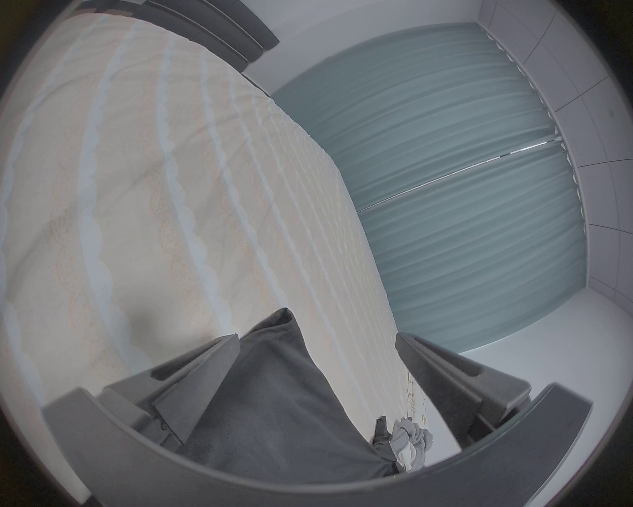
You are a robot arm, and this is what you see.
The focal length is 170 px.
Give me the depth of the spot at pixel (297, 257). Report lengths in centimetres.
27.0 centimetres.

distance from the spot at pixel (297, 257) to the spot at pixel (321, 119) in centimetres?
168.3 centimetres.

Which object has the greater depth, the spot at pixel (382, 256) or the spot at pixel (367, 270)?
The spot at pixel (382, 256).

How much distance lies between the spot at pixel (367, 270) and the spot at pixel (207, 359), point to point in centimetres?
75.6 centimetres.

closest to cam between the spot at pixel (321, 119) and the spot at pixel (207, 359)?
The spot at pixel (207, 359).

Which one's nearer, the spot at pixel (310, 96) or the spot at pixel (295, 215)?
The spot at pixel (295, 215).

